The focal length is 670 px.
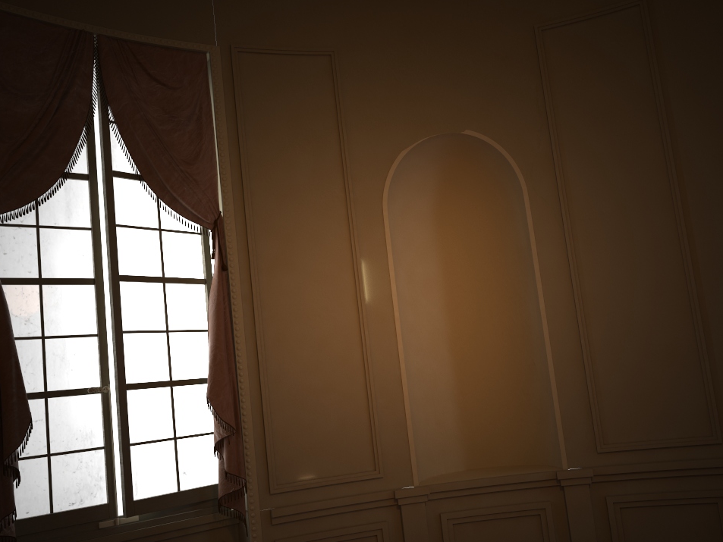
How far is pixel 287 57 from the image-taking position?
4515mm

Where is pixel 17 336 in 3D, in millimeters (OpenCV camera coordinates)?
(-1833, 350, 3640)

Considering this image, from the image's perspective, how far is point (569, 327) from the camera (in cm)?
420

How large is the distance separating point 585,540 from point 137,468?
265cm

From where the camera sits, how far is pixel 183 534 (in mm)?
3857

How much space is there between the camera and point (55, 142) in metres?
3.72

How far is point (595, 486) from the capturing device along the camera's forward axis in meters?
4.02

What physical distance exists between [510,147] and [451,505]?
2.34 metres

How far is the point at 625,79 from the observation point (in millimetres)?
4301

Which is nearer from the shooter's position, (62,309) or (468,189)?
(62,309)

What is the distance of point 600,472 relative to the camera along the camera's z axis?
398 centimetres

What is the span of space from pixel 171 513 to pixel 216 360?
0.92 m

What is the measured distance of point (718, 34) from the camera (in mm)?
4073

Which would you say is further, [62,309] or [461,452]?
[461,452]

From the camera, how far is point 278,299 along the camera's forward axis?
417cm

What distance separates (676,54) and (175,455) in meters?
3.89

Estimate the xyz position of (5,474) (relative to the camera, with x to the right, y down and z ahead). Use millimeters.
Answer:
(-1657, 952, 3152)

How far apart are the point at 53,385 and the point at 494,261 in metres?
2.89

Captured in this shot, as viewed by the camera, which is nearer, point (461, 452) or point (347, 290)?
point (347, 290)

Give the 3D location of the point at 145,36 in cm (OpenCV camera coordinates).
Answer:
(-130, -141, 419)

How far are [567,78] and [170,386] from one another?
318 centimetres
